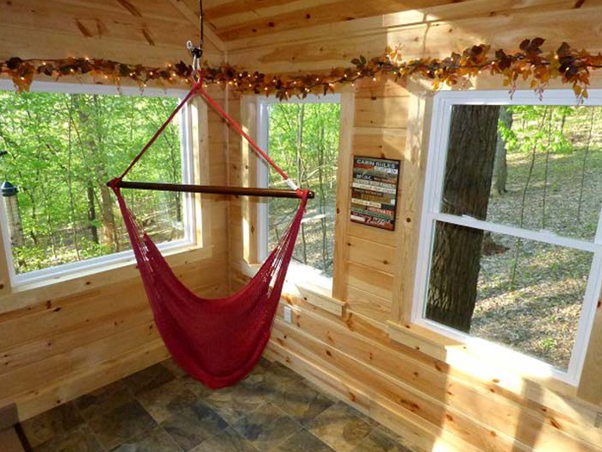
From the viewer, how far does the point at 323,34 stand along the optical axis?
2358 mm

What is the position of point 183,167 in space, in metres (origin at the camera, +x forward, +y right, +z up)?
(3.01, -0.86, 0.43)

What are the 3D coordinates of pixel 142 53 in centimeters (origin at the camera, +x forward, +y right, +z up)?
(252, -97, 106)

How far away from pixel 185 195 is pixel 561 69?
7.83 feet

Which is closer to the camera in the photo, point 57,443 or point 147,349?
point 57,443

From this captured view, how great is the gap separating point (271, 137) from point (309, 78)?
0.68 meters

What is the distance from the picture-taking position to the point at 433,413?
2266 mm

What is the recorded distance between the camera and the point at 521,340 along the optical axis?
2124 mm

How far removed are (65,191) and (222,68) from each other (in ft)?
4.26

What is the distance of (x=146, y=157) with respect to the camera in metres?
2.87

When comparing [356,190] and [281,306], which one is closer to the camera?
[356,190]

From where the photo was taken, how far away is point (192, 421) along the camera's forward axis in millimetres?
2487

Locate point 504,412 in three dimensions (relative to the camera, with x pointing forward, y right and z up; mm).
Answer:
(1998, 958, -882)

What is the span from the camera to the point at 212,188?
1839 millimetres

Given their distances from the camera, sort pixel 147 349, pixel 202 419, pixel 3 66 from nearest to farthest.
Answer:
1. pixel 3 66
2. pixel 202 419
3. pixel 147 349

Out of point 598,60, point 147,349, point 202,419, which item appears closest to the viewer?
point 598,60

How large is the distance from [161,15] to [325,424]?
2702mm

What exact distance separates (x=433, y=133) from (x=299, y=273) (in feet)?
4.48

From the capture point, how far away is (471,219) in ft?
6.72

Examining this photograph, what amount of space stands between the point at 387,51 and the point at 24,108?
2.04 meters

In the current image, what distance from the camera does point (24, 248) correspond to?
2428 millimetres

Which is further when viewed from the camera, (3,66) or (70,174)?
(70,174)

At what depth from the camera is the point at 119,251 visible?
9.37ft
